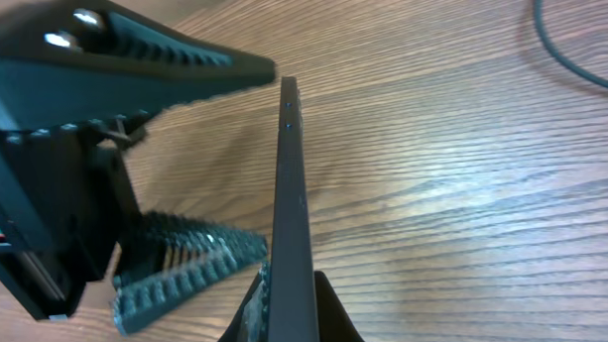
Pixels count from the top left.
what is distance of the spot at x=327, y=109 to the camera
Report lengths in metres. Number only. 0.311
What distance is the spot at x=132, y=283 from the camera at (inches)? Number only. 6.1
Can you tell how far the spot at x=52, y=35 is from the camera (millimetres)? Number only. 89
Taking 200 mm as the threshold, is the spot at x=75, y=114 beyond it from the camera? no
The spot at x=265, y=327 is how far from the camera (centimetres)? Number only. 6.2
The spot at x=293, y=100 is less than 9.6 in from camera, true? yes
